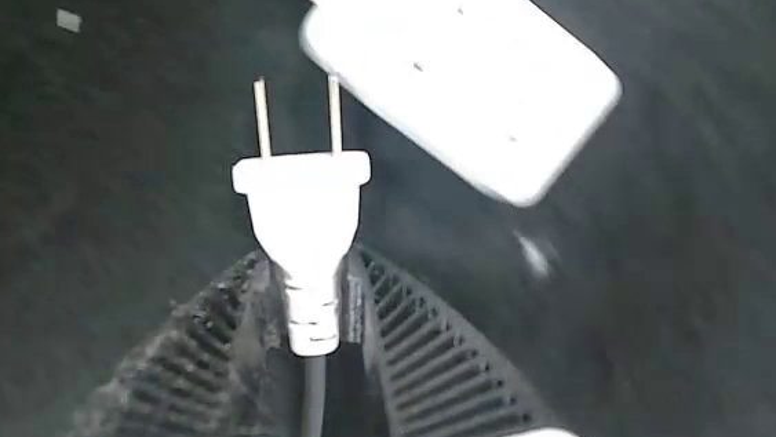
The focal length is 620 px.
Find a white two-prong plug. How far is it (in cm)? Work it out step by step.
Position in the image: (302, 200)
Edges: (249, 204), (357, 225)
Apparent span = √((357 - 249)² + (225 - 204)²) = 110 px
Physical span ≈ 2.0 cm
Depth = focal length · physical span / apparent span = 620 · 2.0 / 110 = 11.3 cm
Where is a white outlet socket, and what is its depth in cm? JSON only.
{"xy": [461, 55], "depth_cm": 10.5}
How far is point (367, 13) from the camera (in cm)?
10.3
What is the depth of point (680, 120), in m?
0.132
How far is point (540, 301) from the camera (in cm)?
13.6
